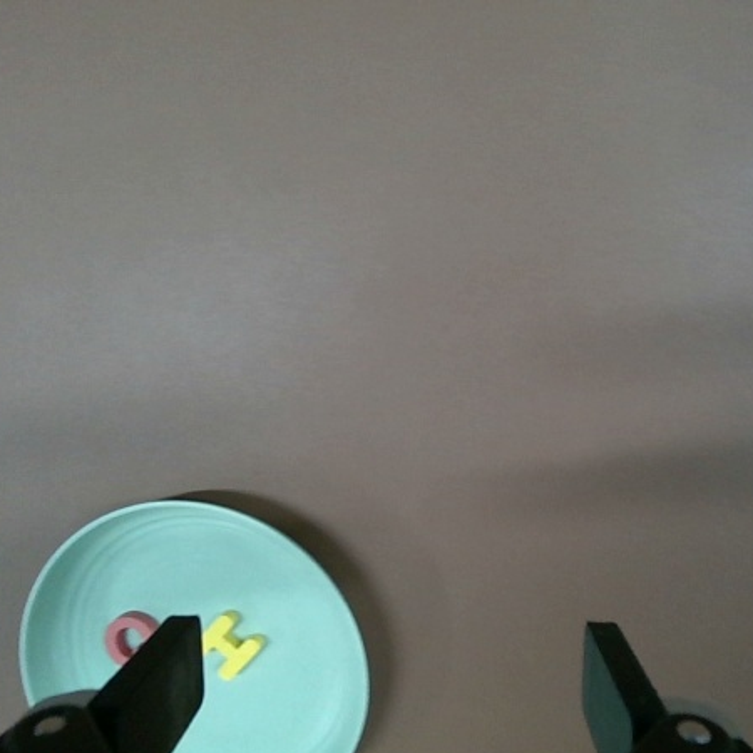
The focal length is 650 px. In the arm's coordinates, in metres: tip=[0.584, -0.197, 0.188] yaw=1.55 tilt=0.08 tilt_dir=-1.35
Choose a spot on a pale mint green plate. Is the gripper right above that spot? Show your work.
Pale mint green plate: pixel (275, 732)
Where the gripper would land: (444, 484)
Error right in the picture ≈ -0.102 m
Error up in the picture ≈ -0.149 m
Picture right, in the arm's axes = (cos(yaw), sin(yaw)) = (cos(1.55), sin(1.55)) = (0.021, 1.000)
Picture up, in the arm's axes = (-sin(yaw), cos(yaw)) = (-1.000, 0.021)
Move = error right × picture right + error up × picture up = -0.102 × (0.021, 1.000) + (-0.149) × (-1.000, 0.021) = (0.147, -0.105) m
Goal = tip + move = (0.584, -0.197) + (0.147, -0.105) = (0.731, -0.302) m
Distance to move = √(0.147² + (-0.105)²) = 0.181 m
Lined up (within 0.02 m)? 0.181 ≥ 0.02, so no
